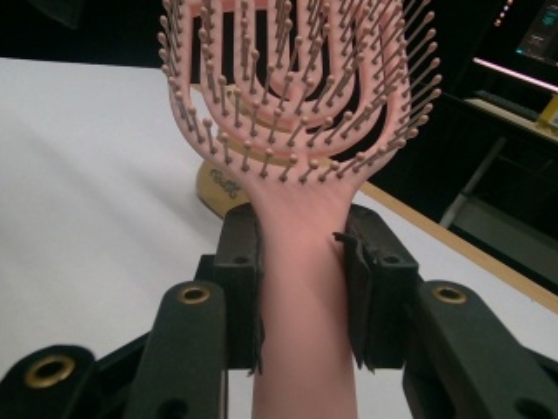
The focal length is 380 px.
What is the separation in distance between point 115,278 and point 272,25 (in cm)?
18.1

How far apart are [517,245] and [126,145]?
1.634 metres

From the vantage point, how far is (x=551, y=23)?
130.1 centimetres

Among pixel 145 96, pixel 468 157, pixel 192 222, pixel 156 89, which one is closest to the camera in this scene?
pixel 192 222

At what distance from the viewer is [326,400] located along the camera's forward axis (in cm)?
8.2

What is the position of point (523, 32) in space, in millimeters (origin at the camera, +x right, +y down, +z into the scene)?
(849, -615, 1337)

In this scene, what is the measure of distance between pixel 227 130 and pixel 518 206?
1756 millimetres

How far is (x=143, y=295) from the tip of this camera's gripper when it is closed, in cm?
14.3

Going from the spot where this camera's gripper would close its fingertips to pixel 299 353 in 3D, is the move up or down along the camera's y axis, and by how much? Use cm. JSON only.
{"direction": "down", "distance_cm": 2.5}

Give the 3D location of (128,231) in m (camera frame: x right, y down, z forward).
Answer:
(-0.106, 0.015, 0.262)

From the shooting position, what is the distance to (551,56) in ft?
4.357

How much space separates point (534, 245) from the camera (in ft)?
4.973

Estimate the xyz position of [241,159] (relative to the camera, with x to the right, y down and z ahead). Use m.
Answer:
(-0.009, -0.012, 0.090)

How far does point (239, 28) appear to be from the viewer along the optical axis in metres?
0.093

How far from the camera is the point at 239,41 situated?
0.093m

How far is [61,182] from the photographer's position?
282 millimetres

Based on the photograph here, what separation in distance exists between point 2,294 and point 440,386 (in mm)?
209

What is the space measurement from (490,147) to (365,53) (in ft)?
5.261

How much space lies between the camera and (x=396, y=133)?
9.8 centimetres

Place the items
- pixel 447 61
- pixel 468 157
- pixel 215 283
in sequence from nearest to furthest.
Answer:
pixel 215 283 < pixel 447 61 < pixel 468 157

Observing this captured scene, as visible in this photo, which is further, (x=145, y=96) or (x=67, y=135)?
(x=145, y=96)

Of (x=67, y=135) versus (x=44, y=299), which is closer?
(x=44, y=299)

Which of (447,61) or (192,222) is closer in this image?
(192,222)

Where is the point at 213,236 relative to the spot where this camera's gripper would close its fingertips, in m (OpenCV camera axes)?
(-0.056, 0.014, 0.178)

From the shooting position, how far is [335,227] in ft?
0.302

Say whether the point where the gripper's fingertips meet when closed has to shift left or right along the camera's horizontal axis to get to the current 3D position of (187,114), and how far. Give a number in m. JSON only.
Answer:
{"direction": "left", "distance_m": 0.027}

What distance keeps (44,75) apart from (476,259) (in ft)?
1.832
